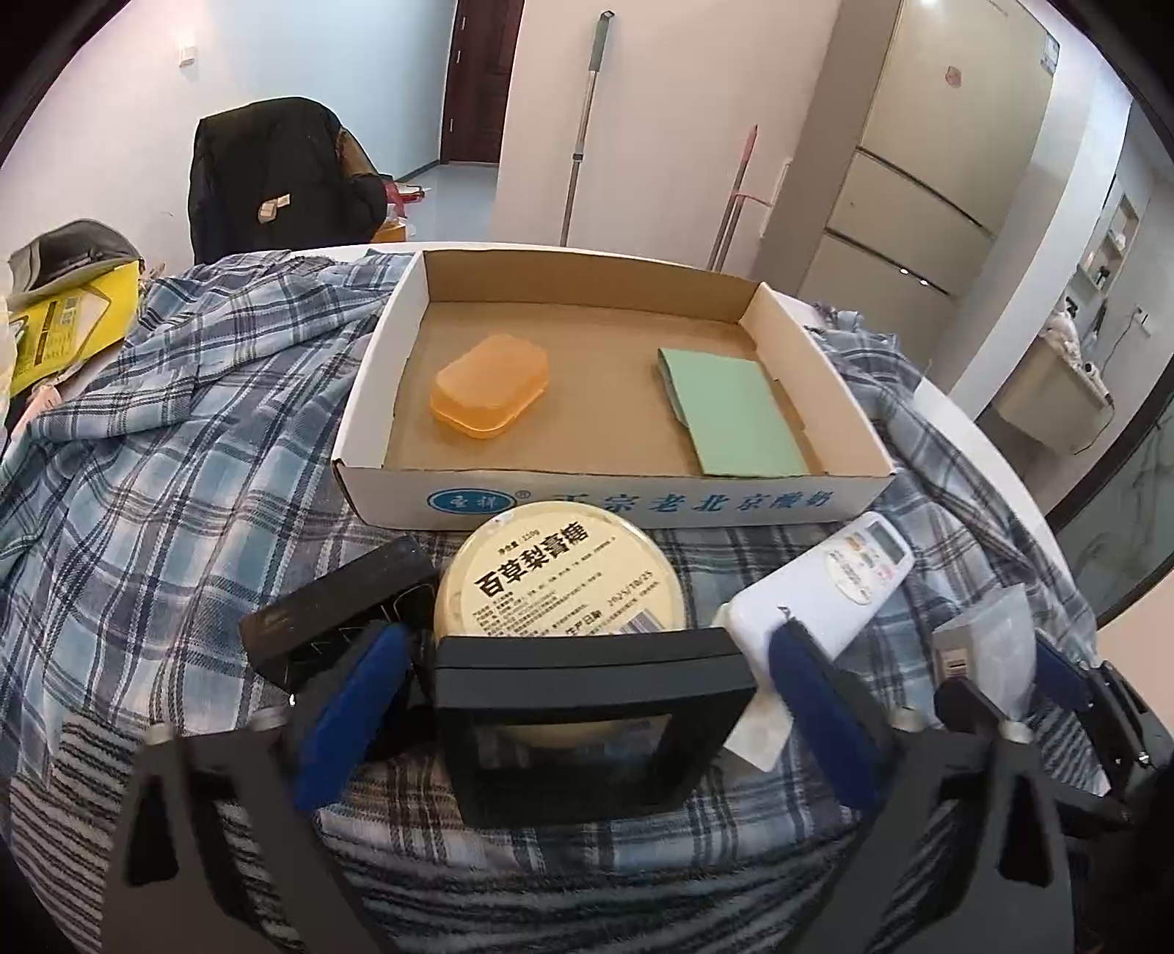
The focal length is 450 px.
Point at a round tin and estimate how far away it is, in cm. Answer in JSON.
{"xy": [562, 580], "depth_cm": 12.0}
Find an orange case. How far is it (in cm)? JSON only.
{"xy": [490, 386], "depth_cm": 20.0}
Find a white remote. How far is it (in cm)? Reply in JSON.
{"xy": [822, 595], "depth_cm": 15.0}
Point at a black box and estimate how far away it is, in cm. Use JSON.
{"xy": [338, 617], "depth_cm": 11.3}
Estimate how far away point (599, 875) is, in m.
0.098
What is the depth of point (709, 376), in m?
0.249
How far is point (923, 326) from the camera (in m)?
0.985
